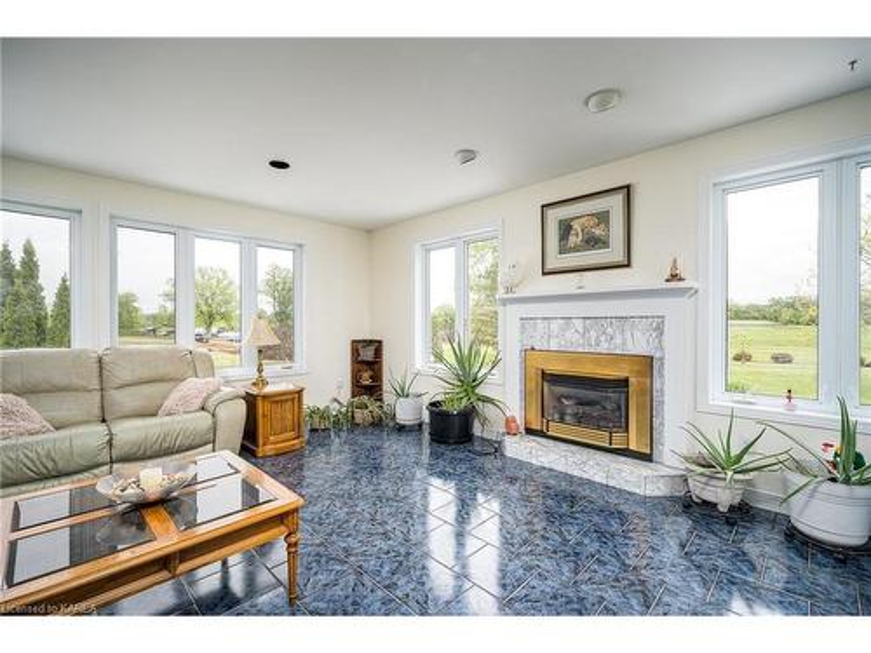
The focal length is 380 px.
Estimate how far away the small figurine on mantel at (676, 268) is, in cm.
275.0
